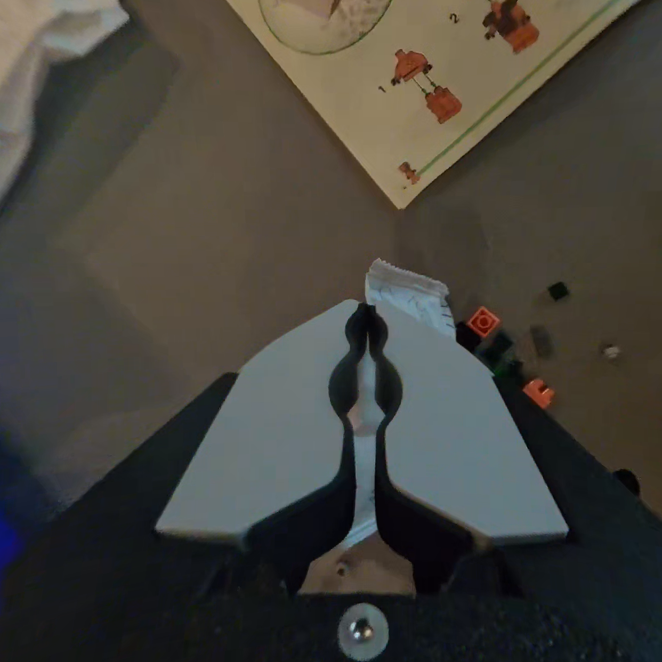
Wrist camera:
closest to lens, the surface at column 590, row 435 or the surface at column 83, row 469 ... The surface at column 590, row 435.
further back: the surface at column 389, row 506 or the surface at column 327, row 160 ... The surface at column 327, row 160.
the surface at column 269, row 511 distance to camera ... 6.7 cm.
estimated 3D distance, the surface at column 389, row 506 to the surface at column 590, row 435 ... 19.7 cm.
the surface at column 49, row 451 camera depth ... 26.7 cm.
viewer distance to the surface at column 427, row 347 ... 10.3 cm.
the surface at column 49, row 451 to the surface at column 83, row 469 straight line ... 2.3 cm.
